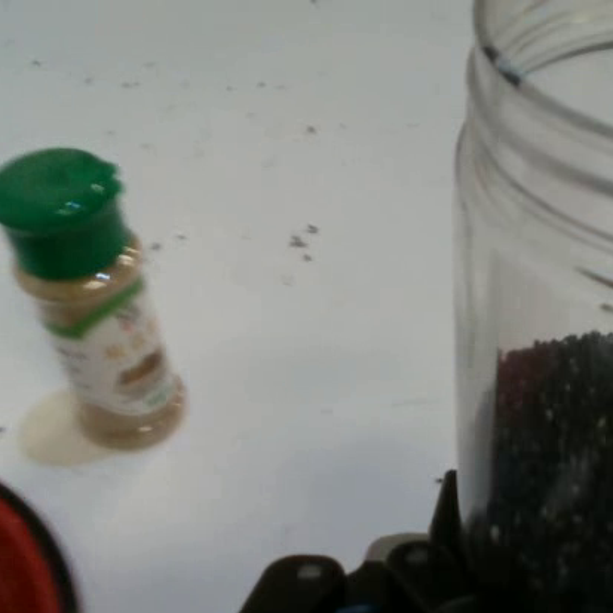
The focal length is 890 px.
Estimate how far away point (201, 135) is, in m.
0.467
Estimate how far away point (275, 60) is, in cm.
52.3
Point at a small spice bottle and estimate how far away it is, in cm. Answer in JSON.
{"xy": [52, 196], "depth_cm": 25.5}
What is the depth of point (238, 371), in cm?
34.7
